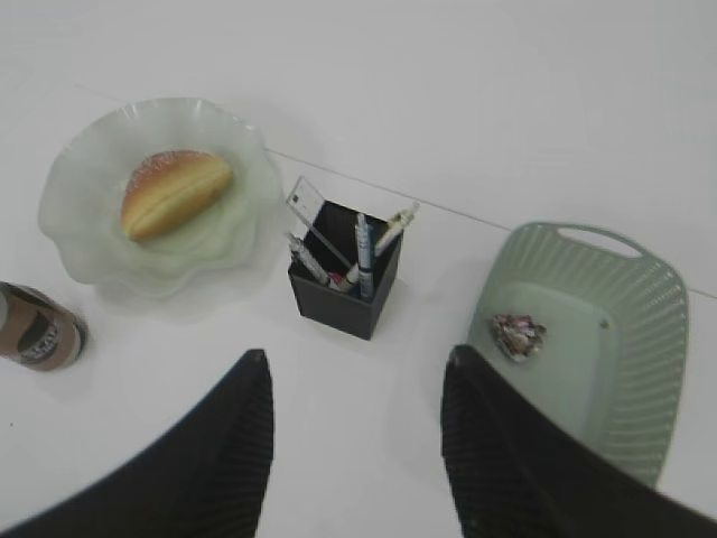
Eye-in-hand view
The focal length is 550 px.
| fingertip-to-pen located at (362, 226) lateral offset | right by 1.1 cm |
